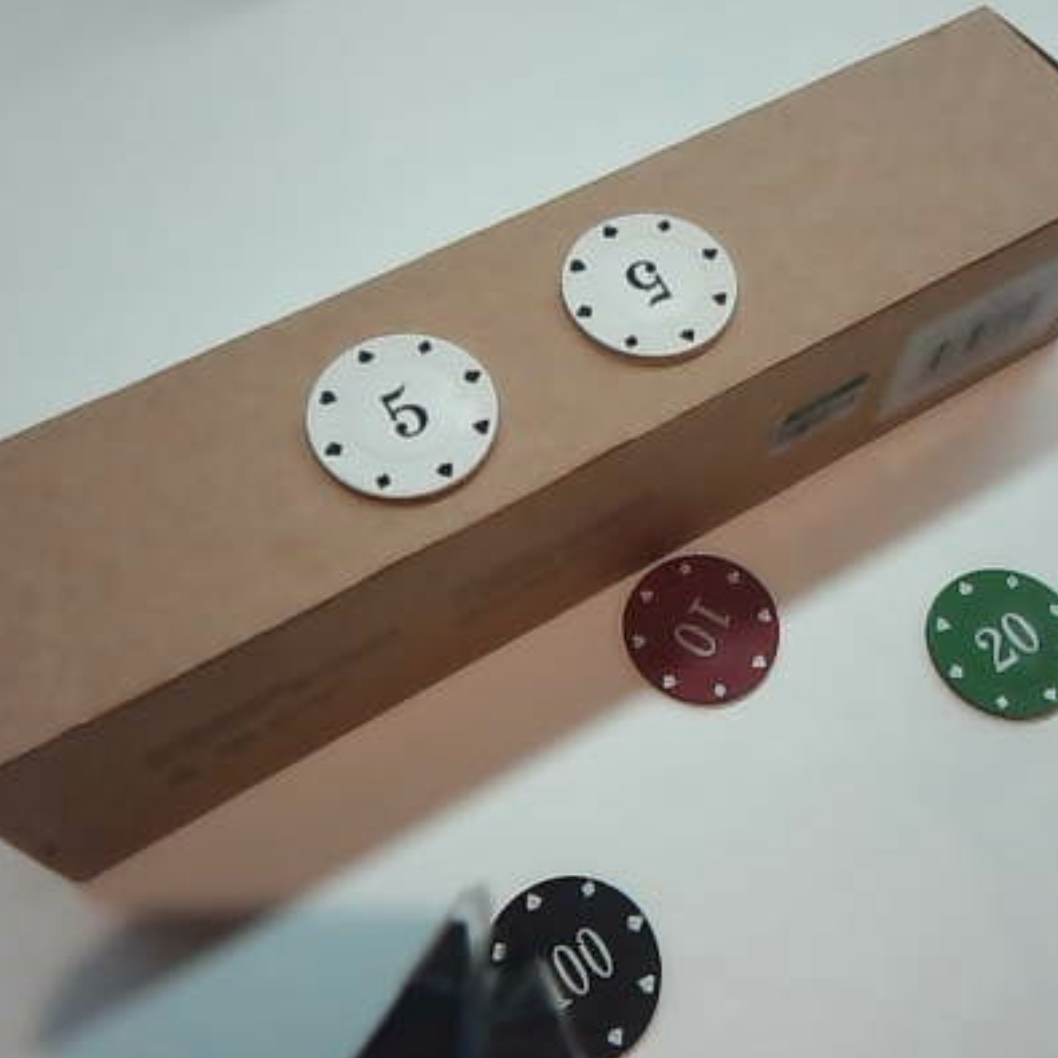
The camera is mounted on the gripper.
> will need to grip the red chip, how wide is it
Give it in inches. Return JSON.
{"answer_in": 1.5}
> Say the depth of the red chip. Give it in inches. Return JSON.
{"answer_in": 11.8}
